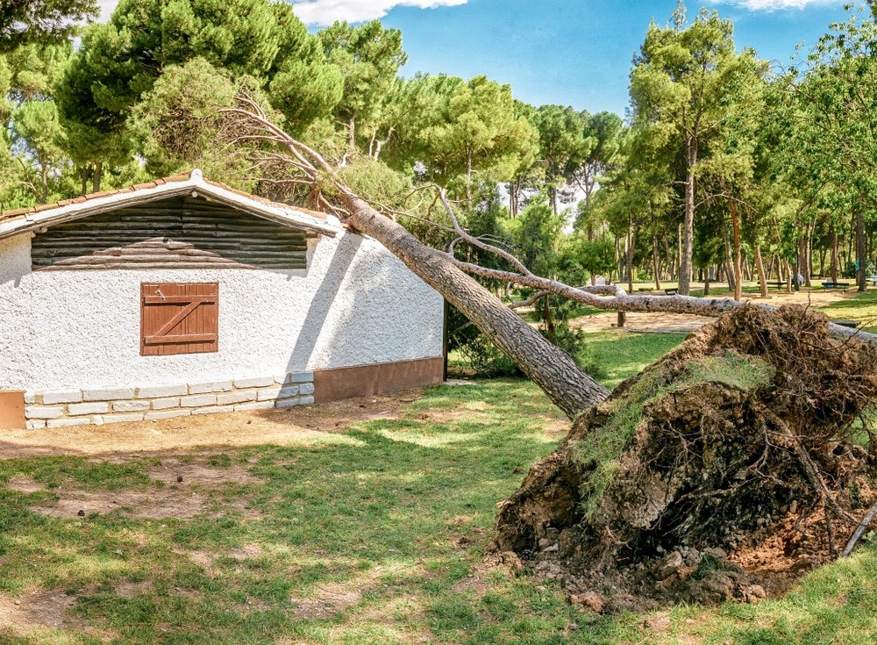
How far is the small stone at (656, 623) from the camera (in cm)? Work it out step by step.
Endpoints: (643, 621), (668, 625)
Physical size ≈ 15.7 cm
Size in the image = √((668 − 643)² + (625 − 621)²) = 25 px
Focal length ≈ 730 px
Depth = focal length × physical size ÷ size in the image = 730 × 15.7 ÷ 25 = 458.4 cm
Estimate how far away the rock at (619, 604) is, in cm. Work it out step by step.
Endpoints: (603, 606), (635, 605)
Physical size ≈ 20.0 cm
Size in the image = √((635 − 603)² + (606 − 605)²) = 32 px
Depth = focal length × physical size ÷ size in the image = 730 × 20.0 ÷ 32 = 456.2 cm
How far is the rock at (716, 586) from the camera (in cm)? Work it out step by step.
Endpoints: (692, 588), (735, 588)
Physical size ≈ 26.6 cm
Size in the image = 735 − 692 = 43 px
Depth = focal length × physical size ÷ size in the image = 730 × 26.6 ÷ 43 = 451.6 cm
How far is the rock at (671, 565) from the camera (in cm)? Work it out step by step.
Endpoints: (654, 575), (683, 560)
Physical size ≈ 21.6 cm
Size in the image = √((683 − 654)² + (575 − 560)²) = 33 px
Depth = focal length × physical size ÷ size in the image = 730 × 21.6 ÷ 33 = 477.8 cm
